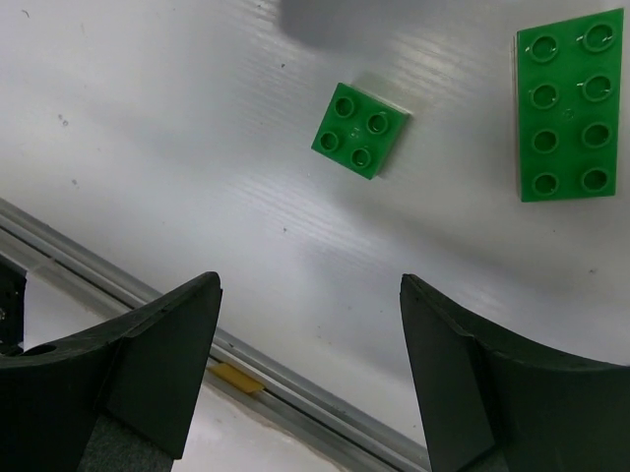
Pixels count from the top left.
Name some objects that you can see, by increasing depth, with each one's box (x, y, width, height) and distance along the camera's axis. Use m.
1. green toy brick: [516, 9, 108, 193], 0.134 m
2. green toy brick: [311, 84, 97, 95], 0.167 m

